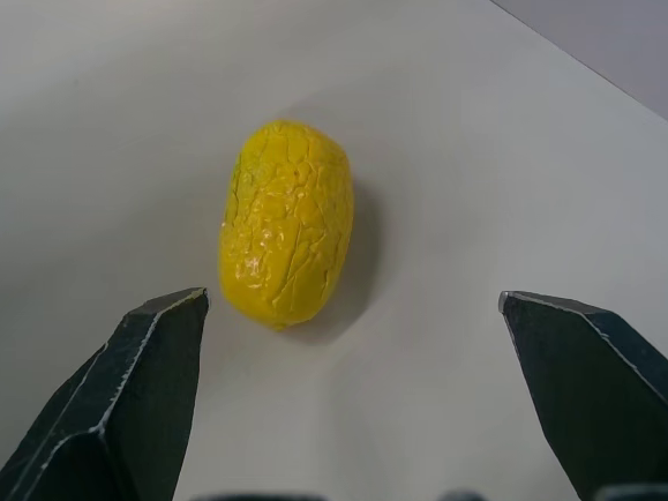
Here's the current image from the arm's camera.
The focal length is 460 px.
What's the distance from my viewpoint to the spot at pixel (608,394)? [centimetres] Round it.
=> 7
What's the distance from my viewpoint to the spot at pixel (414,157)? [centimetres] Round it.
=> 21
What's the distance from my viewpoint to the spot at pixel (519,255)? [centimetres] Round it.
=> 19
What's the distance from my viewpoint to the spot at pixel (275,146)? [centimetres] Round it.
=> 16
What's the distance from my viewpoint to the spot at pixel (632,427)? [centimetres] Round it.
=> 6
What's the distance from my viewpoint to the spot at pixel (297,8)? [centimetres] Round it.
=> 25
